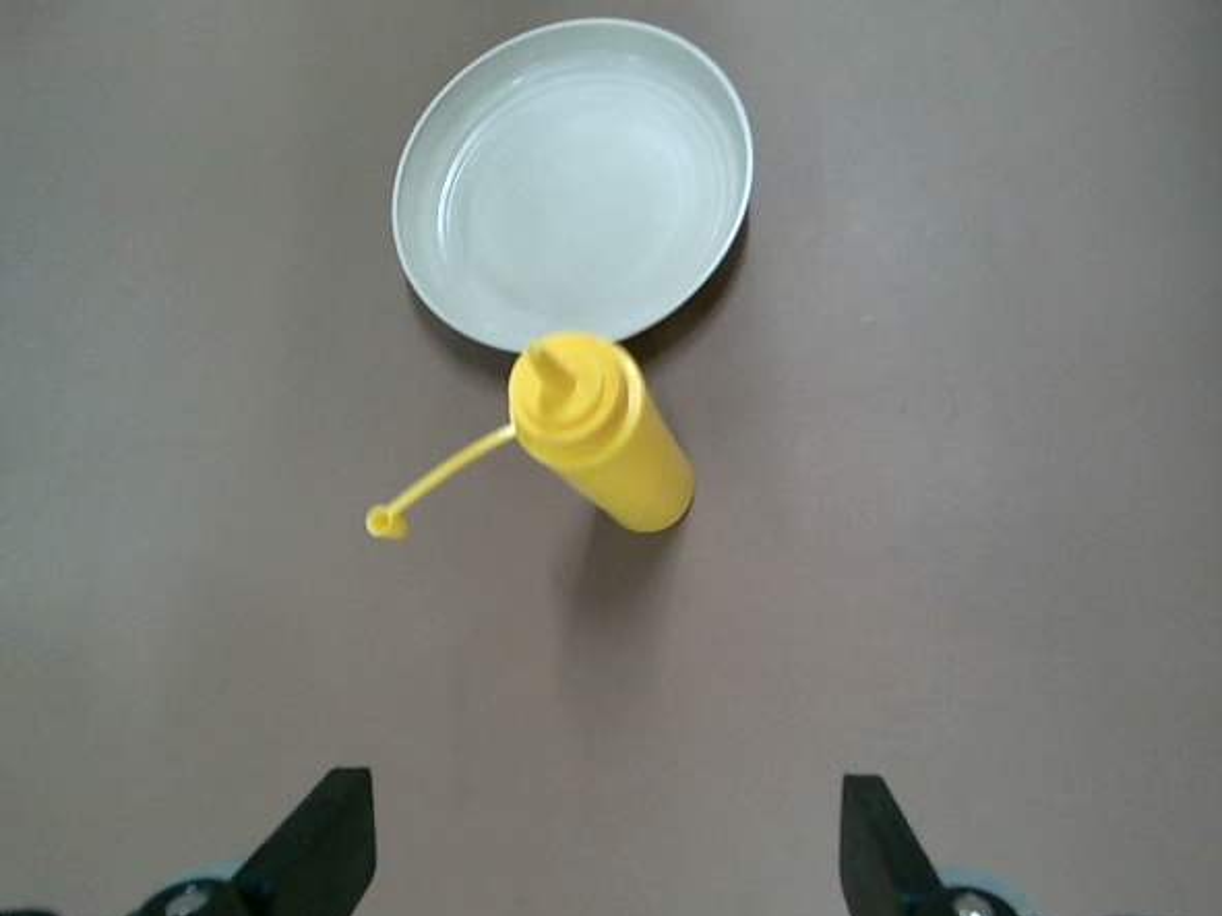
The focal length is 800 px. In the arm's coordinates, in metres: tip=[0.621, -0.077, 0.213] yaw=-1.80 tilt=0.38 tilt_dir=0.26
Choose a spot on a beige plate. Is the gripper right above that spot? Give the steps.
Beige plate: pixel (573, 180)
Spot straight below the gripper: (725, 725)
Offset right in the image ≈ -0.076 m
Offset up in the image ≈ 0.291 m
Image right, in the arm's axes = (cos(yaw), sin(yaw)) = (cos(-1.80), sin(-1.80)) = (-0.227, -0.974)
Image up, in the arm's axes = (-sin(yaw), cos(yaw)) = (0.974, -0.227)
Move = offset right × image right + offset up × image up = -0.076 × (-0.227, -0.974) + 0.291 × (0.974, -0.227) = (0.301, 0.008) m
Goal = tip + move = (0.621, -0.077) + (0.301, 0.008) = (0.922, -0.069) m
Distance to move = √(0.301² + 0.008²) = 0.301 m
Lined up (within 0.02 m)? 0.301 ≥ 0.02, so no
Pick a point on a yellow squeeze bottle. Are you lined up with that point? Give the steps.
Yellow squeeze bottle: pixel (602, 435)
Spot straight below the gripper: (725, 725)
Offset right in the image ≈ -0.023 m
Offset up in the image ≈ 0.100 m
Image right, in the arm's axes = (cos(yaw), sin(yaw)) = (cos(-1.80), sin(-1.80)) = (-0.227, -0.974)
Image up, in the arm's axes = (-sin(yaw), cos(yaw)) = (0.974, -0.227)
Move = offset right × image right + offset up × image up = -0.023 × (-0.227, -0.974) + 0.100 × (0.974, -0.227) = (0.103, 0.000) m
Goal = tip + move = (0.621, -0.077) + (0.103, 0.000) = (0.724, -0.077) m
Distance to move = √(0.103² + 0.000²) = 0.103 m
Lined up (within 0.02 m)? 0.103 ≥ 0.02, so no
